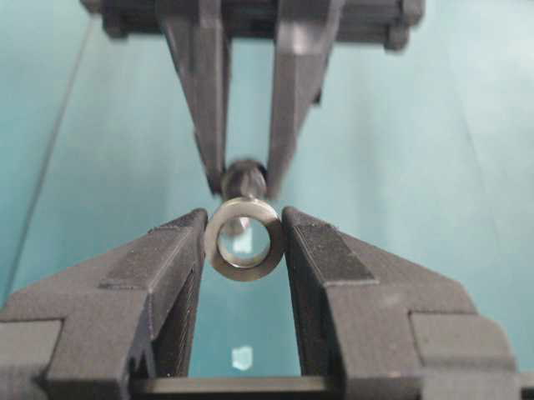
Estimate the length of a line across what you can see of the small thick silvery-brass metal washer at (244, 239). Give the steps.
Physical span ≈ 2.2 cm
Edges: (204, 239), (284, 239)
Span in the image = 284 - 204 = 80 px
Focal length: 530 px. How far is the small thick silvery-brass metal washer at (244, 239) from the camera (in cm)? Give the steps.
Depth = focal length × physical span / span in the image = 530 × 2.2 / 80 = 14.6 cm
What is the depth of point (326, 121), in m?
0.414
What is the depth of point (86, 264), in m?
0.106
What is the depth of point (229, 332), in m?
0.321
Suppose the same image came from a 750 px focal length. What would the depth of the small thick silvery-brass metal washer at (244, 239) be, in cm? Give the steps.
Depth = focal length × physical span / span in the image = 750 × 2.2 / 80 = 20.6 cm
